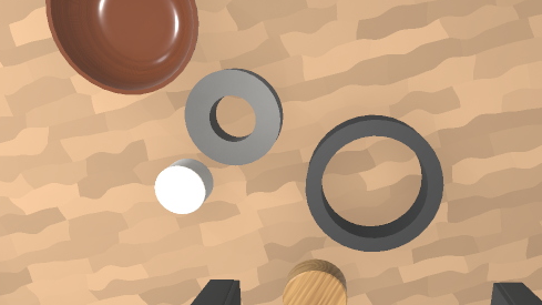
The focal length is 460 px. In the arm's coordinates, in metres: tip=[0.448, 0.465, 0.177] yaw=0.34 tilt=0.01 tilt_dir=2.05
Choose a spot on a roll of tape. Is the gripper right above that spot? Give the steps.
Roll of tape: at (390, 230)
Spot straight below the gripper: (344, 142)
Offset right in the picture ≈ 0.035 m
Offset up in the picture ≈ -0.063 m
Picture right, in the arm's axes = (cos(yaw), sin(yaw)) = (cos(0.34), sin(0.34)) = (0.943, 0.333)
Picture up, in the arm's axes = (-sin(yaw), cos(yaw)) = (-0.333, 0.943)
Move = offset right * picture right + offset up * picture up = 0.035 * (0.943, 0.333) + (-0.063) * (-0.333, 0.943) = (0.054, -0.048) m
Target = tip + move = (0.448, 0.465) + (0.054, -0.048) = (0.502, 0.417) m
Length of the move = sqrt(0.054^2 + (-0.048)^2) = 0.072 m
Lined up (within 0.02 m)? 0.072 >= 0.02, so no
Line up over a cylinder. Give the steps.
Cylinder: at (315, 293)
Spot straight below the gripper: (344, 142)
Offset right in the picture ≈ -0.022 m
Offset up in the picture ≈ -0.113 m
Picture right, in the arm's axes = (cos(yaw), sin(yaw)) = (cos(0.34), sin(0.34)) = (0.943, 0.333)
Picture up, in the arm's axes = (-sin(yaw), cos(yaw)) = (-0.333, 0.943)
Move = offset right * picture right + offset up * picture up = -0.022 * (0.943, 0.333) + (-0.113) * (-0.333, 0.943) = (0.017, -0.114) m
Target = tip + move = (0.448, 0.465) + (0.017, -0.114) = (0.465, 0.351) m
Length of the move = sqrt(0.017^2 + (-0.114)^2) = 0.115 m
Already lined up (within 0.02 m)? 0.115 >= 0.02, so no
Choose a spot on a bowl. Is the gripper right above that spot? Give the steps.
Bowl: at (122, 13)
Spot straight below the gripper: (344, 142)
Offset right in the picture ≈ -0.152 m
Offset up in the picture ≈ 0.088 m
Picture right, in the arm's axes = (cos(yaw), sin(yaw)) = (cos(0.34), sin(0.34)) = (0.943, 0.333)
Picture up, in the arm's axes = (-sin(yaw), cos(yaw)) = (-0.333, 0.943)
Move = offset right * picture right + offset up * picture up = -0.152 * (0.943, 0.333) + 0.088 * (-0.333, 0.943) = (-0.173, 0.032) m
Target = tip + move = (0.448, 0.465) + (-0.173, 0.032) = (0.275, 0.497) m
Length of the move = sqrt((-0.173)^2 + 0.032^2) = 0.176 m
Lined up (within 0.02 m)? 0.176 >= 0.02, so no
